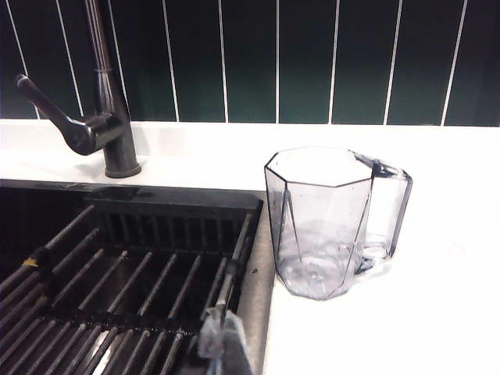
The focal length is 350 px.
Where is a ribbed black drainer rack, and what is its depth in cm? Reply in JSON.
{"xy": [115, 304], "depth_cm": 36.0}
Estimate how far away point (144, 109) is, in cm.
55.1
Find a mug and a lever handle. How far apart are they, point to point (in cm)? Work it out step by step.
Mug: at (337, 201), depth: about 22.9 cm
Lever handle: at (86, 136), depth: about 41.8 cm
Offset in the image plane: about 26.0 cm
Depth offset = 41.8 - 22.9 = 18.9 cm
Straight-line distance = sqrt(offset in the image plane^2 + depth offset^2) = sqrt(26.0^2 + 18.9^2) = 32.1 cm
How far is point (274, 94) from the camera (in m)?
0.515
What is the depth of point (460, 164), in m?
0.510
